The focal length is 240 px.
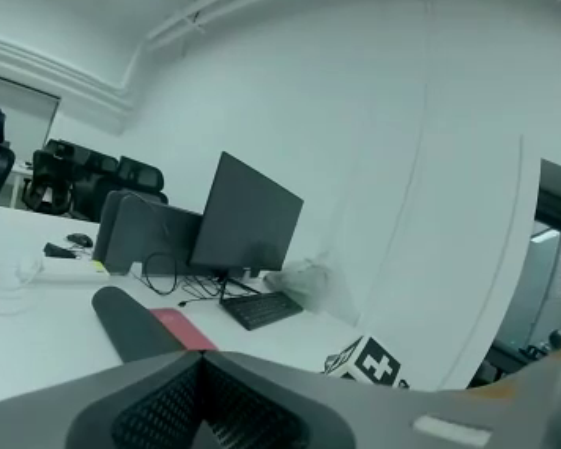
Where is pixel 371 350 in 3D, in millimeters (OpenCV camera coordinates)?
(109, 138, 258)

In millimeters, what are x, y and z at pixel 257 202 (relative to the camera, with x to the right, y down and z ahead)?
(-79, -79, 851)

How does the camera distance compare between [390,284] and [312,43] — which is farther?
[312,43]

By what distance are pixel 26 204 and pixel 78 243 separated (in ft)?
6.896

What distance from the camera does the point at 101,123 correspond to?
255.5 centimetres

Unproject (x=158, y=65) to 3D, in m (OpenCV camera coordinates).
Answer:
(-1.535, -2.294, 2.674)

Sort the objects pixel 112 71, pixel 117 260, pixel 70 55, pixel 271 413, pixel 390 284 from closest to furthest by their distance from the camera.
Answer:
pixel 271 413
pixel 117 260
pixel 390 284
pixel 70 55
pixel 112 71

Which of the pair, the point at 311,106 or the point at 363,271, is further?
the point at 311,106

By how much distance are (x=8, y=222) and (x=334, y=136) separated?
1.663 metres

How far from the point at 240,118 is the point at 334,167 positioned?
2.926 ft

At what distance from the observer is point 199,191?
6.069ft

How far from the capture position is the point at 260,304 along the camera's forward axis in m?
0.826

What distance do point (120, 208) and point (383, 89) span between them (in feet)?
4.932

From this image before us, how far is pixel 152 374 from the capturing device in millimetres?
71

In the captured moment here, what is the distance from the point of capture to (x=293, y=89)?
1.618 metres

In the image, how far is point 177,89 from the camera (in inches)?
90.90

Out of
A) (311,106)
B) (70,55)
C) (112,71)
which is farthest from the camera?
(112,71)

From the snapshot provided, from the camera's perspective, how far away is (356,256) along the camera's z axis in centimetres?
124.5

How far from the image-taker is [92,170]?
4.937 feet

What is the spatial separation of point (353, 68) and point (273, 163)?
0.809m

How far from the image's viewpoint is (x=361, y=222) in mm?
1265

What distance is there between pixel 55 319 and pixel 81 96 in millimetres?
3459
